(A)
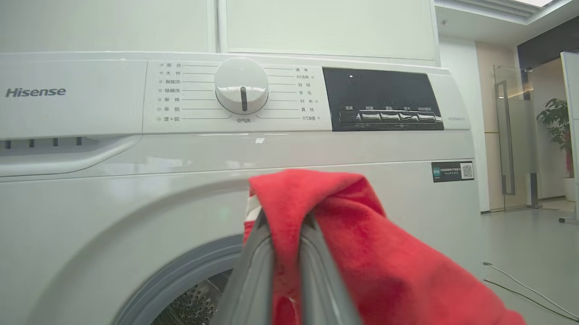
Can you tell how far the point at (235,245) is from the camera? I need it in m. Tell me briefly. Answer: 0.216 meters from the camera.
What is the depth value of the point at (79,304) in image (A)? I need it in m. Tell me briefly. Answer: Maybe 0.187 meters.
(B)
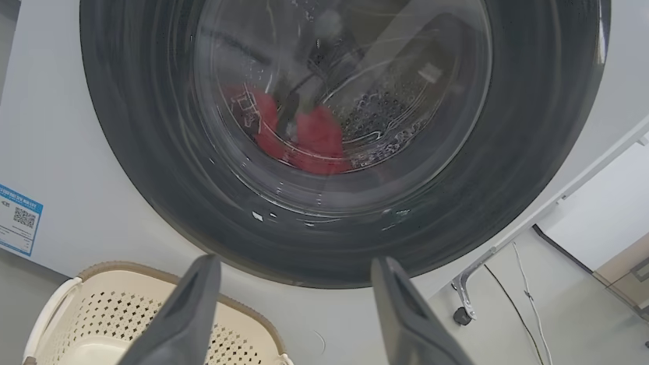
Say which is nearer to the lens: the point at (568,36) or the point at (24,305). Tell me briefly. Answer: Going with the point at (568,36).
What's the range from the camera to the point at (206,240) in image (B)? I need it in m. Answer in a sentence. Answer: Its depth is about 0.423 meters.
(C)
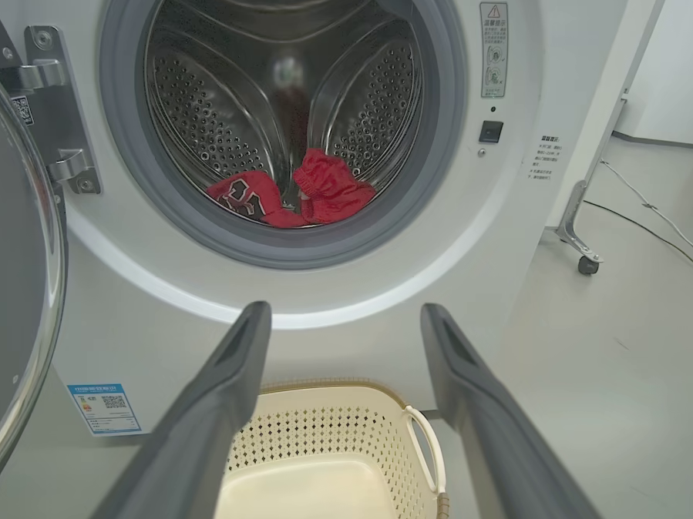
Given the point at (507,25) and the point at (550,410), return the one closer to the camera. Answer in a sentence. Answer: That would be the point at (507,25).
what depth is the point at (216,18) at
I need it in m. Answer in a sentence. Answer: It's roughly 0.587 meters from the lens.
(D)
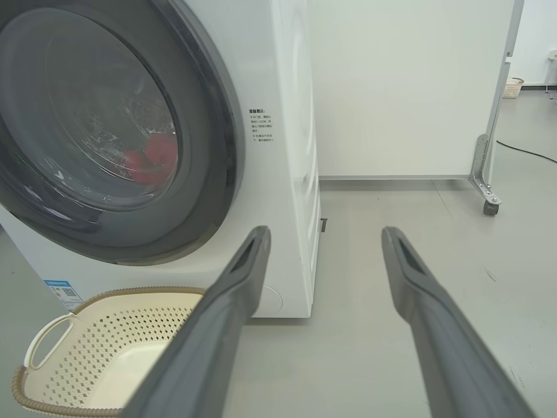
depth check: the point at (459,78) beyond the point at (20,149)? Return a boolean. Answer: True
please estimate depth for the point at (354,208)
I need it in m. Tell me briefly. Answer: Somewhere near 1.042 meters.
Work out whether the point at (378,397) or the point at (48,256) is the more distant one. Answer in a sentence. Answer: The more distant is the point at (48,256).
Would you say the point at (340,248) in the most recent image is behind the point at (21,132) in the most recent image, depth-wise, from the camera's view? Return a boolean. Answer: True
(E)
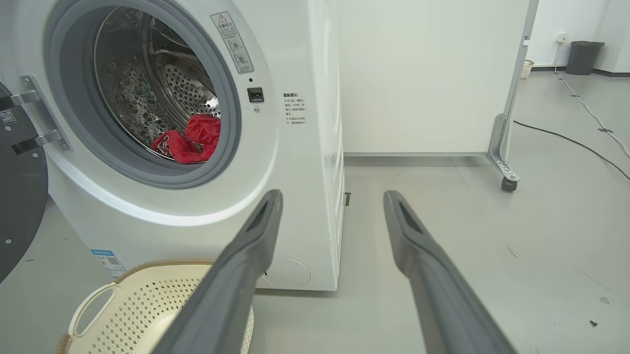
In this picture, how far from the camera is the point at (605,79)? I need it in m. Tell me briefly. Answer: About 2.058 meters.
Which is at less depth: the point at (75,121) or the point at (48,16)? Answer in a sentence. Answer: It looks like the point at (48,16) is nearer.
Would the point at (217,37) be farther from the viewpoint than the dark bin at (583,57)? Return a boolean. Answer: False
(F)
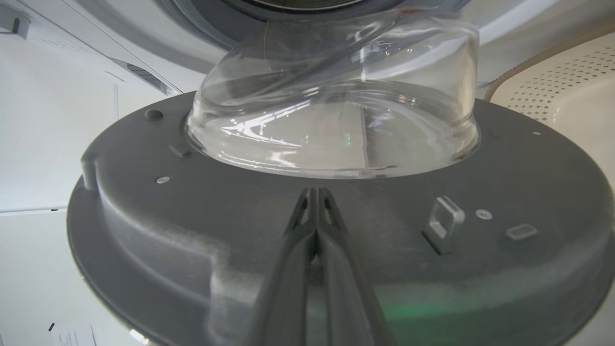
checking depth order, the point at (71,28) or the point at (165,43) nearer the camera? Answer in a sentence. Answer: The point at (71,28) is closer to the camera.
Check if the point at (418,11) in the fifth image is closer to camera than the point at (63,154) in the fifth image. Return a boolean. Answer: False
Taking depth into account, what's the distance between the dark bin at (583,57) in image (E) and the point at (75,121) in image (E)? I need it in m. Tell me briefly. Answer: Approximately 3.367 meters.
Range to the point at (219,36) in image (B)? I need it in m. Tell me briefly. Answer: Depth: 0.392 meters.
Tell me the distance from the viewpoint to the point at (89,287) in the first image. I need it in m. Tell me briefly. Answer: Depth: 0.189 meters.
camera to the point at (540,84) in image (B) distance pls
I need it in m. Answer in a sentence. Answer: I'd say 0.366 meters.
